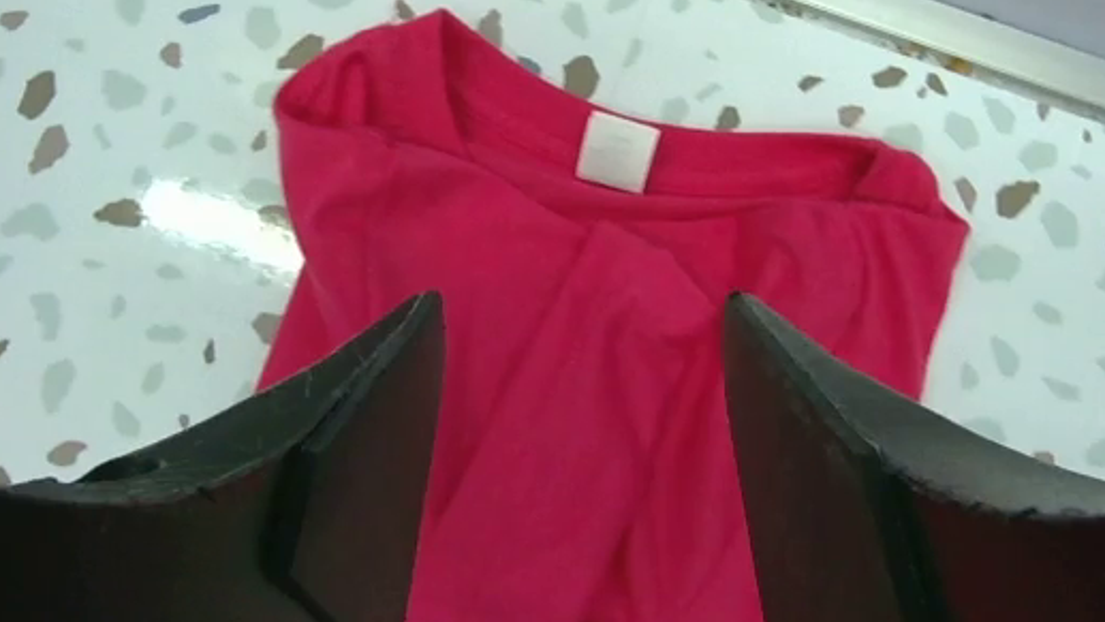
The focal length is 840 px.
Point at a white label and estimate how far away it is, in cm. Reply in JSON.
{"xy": [616, 148], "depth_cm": 32.2}
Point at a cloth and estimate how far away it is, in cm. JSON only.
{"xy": [586, 580], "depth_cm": 29.4}
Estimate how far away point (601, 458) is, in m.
0.305
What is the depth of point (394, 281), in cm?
30.7
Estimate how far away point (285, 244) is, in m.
0.321
